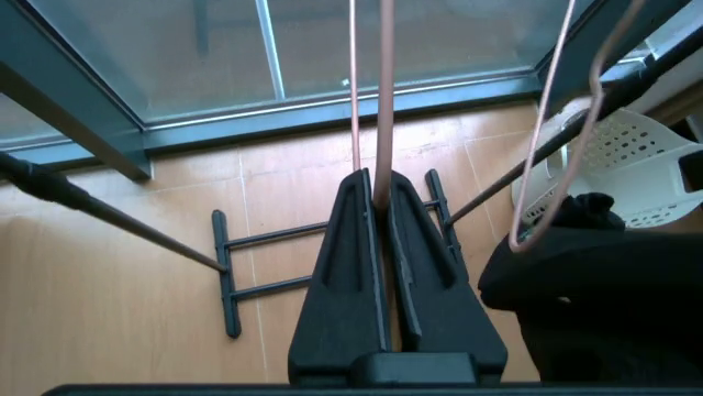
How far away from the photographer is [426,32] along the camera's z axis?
1.109 meters

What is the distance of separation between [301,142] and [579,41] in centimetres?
100.9

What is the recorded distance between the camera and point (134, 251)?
1143 millimetres

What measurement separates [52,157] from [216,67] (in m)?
0.644

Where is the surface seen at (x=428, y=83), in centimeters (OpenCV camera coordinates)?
(30.2, -44.2, 137.1)

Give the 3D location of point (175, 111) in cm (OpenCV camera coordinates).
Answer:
(-59.9, -29.8, 122.1)

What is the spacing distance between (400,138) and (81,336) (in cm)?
121.3

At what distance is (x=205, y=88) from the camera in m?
1.141

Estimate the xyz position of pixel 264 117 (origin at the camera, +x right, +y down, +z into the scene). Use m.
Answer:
(-0.307, -0.291, 1.281)

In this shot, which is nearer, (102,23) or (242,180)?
(102,23)

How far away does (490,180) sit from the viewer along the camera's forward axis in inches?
52.16

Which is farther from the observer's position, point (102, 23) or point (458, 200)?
point (458, 200)

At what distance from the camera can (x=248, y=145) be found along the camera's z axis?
1295 mm

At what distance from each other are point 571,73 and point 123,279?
1653 mm

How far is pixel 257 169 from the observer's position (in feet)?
4.153

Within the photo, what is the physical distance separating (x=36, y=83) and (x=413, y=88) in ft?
3.657

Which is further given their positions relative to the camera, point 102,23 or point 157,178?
point 157,178

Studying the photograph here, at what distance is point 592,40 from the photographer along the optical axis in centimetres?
114.6

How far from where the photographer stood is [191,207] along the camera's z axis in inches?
47.40

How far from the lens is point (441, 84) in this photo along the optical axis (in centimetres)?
138.7

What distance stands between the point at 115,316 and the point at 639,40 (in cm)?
174.7
